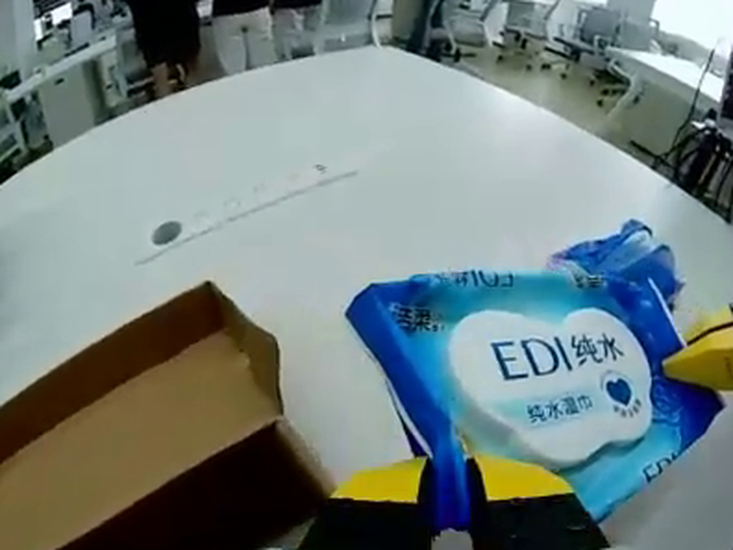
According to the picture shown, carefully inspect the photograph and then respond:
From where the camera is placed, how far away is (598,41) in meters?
3.052

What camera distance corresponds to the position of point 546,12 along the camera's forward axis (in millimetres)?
3271

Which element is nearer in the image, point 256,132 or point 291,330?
point 291,330

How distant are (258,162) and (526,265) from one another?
1.255ft

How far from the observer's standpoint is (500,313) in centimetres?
15.4

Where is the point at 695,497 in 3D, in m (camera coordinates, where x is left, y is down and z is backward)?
(-0.239, 0.174, -0.182)

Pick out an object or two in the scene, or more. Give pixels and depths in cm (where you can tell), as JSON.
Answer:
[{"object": "wet-wipe pack", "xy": [559, 386], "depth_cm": 13.4}, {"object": "open shoe box", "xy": [126, 465]}, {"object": "table", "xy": [311, 141], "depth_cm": 55.7}]

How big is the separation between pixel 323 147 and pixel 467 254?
284mm

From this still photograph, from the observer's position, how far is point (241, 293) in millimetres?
354

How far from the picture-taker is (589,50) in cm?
313.7

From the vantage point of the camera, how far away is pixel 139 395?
9.85 inches

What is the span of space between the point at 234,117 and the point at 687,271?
750 millimetres

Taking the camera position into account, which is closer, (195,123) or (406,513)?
(406,513)

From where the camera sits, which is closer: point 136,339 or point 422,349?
point 422,349

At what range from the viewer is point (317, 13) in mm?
2199

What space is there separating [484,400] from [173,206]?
18.40 inches

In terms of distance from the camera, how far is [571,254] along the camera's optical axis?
0.307 meters

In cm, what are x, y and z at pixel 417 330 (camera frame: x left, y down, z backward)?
(-1.8, 2.0, -14.0)
